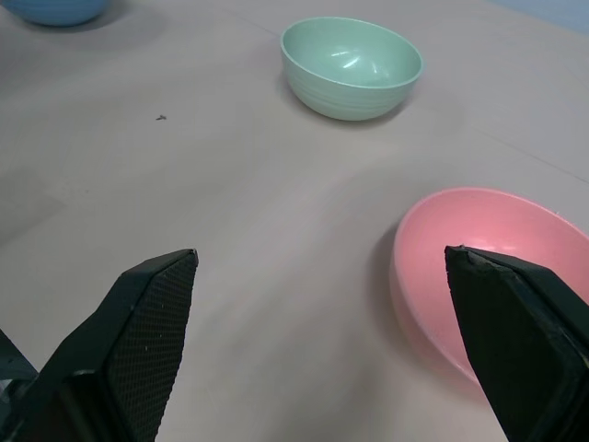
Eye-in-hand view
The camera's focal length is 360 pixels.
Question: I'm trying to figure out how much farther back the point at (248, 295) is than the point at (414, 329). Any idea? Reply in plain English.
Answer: The depth of the point at (248, 295) minus the depth of the point at (414, 329) comes out to 4.5 centimeters.

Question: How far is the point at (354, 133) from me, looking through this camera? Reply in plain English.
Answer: The point at (354, 133) is at a depth of 33.5 centimeters.

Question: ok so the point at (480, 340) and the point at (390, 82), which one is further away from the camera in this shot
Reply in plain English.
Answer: As for the point at (480, 340) and the point at (390, 82), the farther away is the point at (390, 82).

